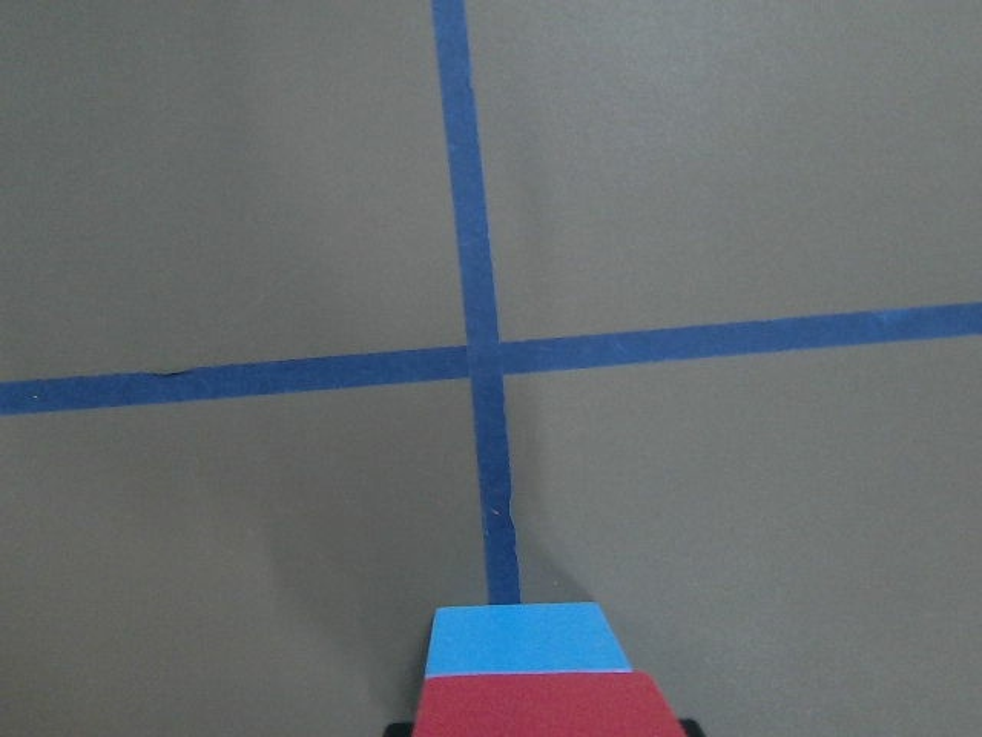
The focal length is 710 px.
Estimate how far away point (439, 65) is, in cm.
21.8
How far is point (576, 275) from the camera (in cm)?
22.0
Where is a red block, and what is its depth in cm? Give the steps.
Pixel: (530, 705)
Edges: (421, 703), (666, 703)
Size in pixels = 666 − 421 = 245 px
True size ≈ 5.1 cm
Depth = focal length × true size ÷ size in pixels = 710 × 5.1 ÷ 245 = 14.8 cm
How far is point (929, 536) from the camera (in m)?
0.22
